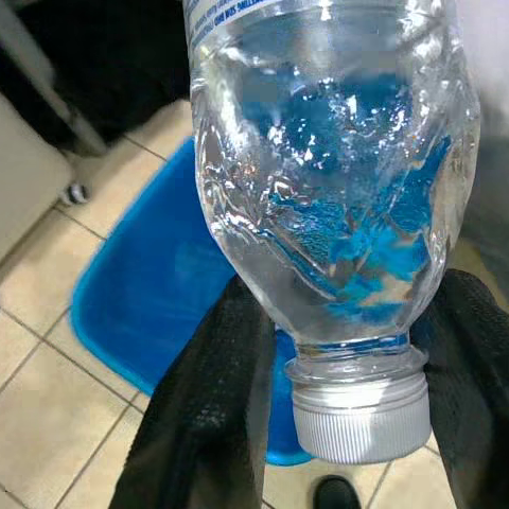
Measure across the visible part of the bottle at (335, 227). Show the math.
Actual size ≈ 4.7 cm
Edges: (212, 236), (462, 218)
Apparent size = √((462 − 212)² + (236 − 218)²) = 251 px
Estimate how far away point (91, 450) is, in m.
0.697
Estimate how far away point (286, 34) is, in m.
0.075
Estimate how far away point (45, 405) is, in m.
0.732
